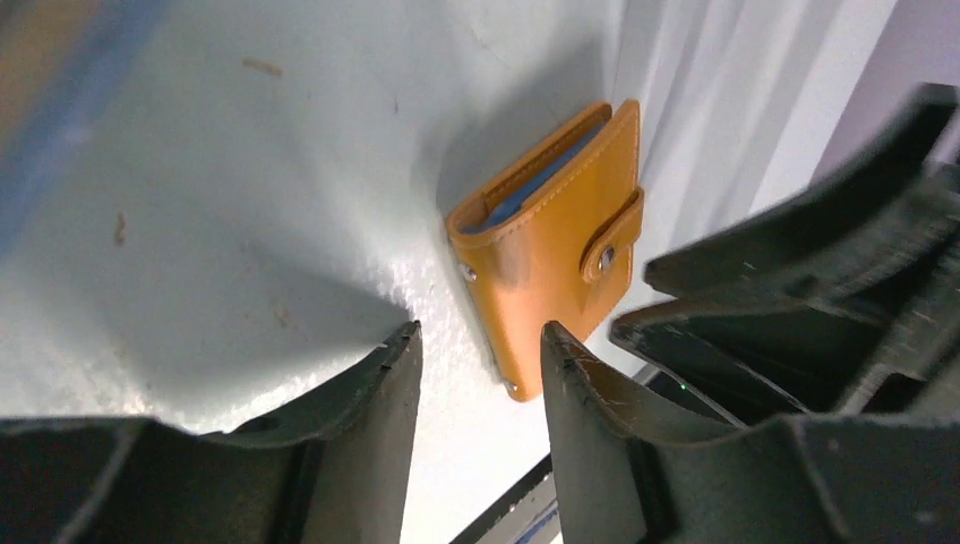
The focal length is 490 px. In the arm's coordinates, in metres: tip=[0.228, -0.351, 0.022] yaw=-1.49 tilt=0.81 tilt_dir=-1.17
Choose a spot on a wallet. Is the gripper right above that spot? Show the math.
Wallet: pixel (545, 229)
Spot straight below the gripper: (443, 310)
Error right in the image ≈ 0.028 m
Error up in the image ≈ 0.026 m
Image right, in the arm's axes = (cos(yaw), sin(yaw)) = (cos(-1.49), sin(-1.49)) = (0.081, -0.997)
Image up, in the arm's axes = (-sin(yaw), cos(yaw)) = (0.997, 0.081)
Move = error right × image right + error up × image up = 0.028 × (0.081, -0.997) + 0.026 × (0.997, 0.081) = (0.028, -0.026) m
Target = tip + move = (0.228, -0.351) + (0.028, -0.026) = (0.256, -0.377) m
Distance to move = √(0.028² + (-0.026)²) = 0.038 m
Lined up (within 0.02 m)? 0.038 ≥ 0.02, so no
